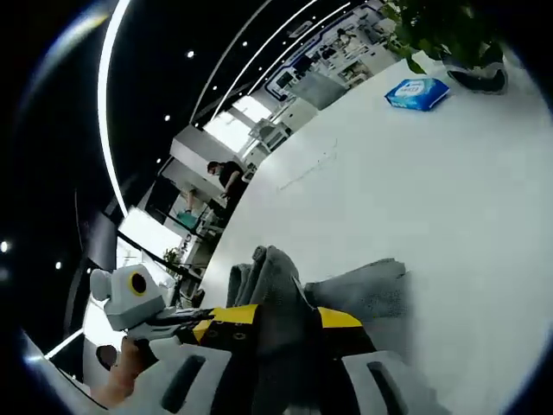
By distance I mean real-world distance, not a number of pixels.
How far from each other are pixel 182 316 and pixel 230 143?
16.742 feet

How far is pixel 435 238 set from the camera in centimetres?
15.3

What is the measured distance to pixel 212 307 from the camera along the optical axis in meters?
0.53

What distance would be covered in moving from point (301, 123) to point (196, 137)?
95.26 inches

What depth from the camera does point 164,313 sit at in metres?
0.16

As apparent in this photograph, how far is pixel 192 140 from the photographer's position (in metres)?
3.24

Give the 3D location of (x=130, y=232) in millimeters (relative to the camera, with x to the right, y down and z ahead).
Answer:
(-3148, 239, 2743)

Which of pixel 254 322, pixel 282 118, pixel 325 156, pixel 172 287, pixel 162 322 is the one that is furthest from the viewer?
pixel 282 118

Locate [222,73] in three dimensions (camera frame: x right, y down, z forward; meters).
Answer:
(-1.469, -3.515, 3.110)

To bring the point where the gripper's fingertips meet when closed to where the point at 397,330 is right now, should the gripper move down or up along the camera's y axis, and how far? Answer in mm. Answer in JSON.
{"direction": "down", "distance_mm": 56}

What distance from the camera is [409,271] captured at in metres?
0.16

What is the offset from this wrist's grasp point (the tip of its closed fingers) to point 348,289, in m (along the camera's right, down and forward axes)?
(0.066, 0.028, 0.072)

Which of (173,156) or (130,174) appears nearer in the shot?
(130,174)

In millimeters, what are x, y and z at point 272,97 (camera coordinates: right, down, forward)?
(-376, -4030, 4984)

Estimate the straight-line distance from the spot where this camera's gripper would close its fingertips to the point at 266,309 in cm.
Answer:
3.0

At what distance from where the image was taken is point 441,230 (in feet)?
0.49

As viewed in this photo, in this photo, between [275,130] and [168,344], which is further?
[275,130]

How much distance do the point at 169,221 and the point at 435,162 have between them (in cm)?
412.5

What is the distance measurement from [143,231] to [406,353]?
163.93 inches

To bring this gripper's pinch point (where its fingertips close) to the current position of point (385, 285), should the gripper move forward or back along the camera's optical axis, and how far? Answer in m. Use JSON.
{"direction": "forward", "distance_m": 0.038}

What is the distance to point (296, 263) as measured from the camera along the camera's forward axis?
333mm

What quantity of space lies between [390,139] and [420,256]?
265 millimetres

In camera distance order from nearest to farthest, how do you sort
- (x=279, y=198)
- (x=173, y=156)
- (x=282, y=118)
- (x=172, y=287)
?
(x=279, y=198), (x=172, y=287), (x=282, y=118), (x=173, y=156)

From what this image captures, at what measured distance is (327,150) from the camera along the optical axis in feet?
1.72

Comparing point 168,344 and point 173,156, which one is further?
point 173,156

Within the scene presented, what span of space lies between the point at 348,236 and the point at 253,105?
6.03 meters

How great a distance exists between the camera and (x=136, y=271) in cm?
14.8
